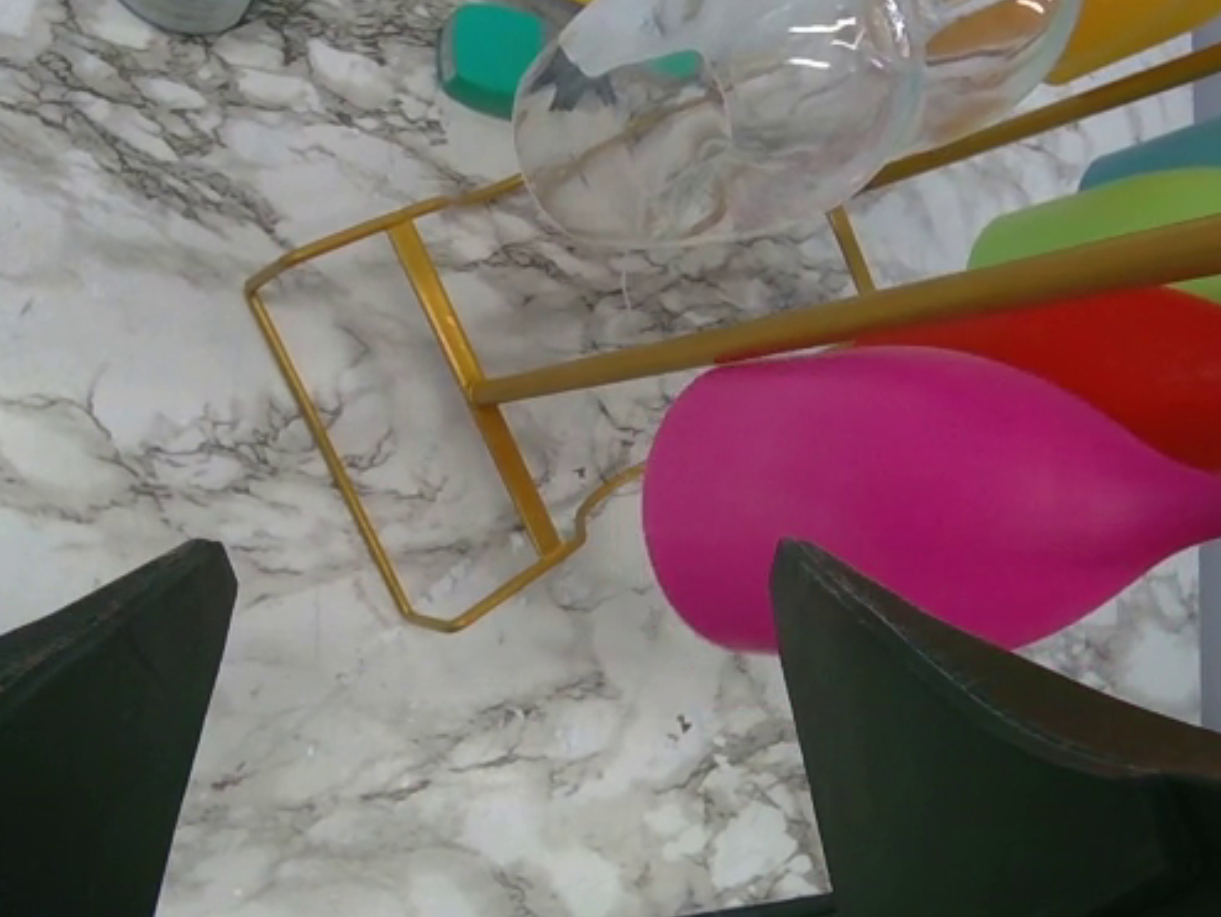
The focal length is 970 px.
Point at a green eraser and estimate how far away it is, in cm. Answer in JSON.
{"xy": [490, 43], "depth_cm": 42.8}
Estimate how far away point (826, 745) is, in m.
0.12
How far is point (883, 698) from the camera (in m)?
0.10
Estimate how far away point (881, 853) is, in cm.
10.2
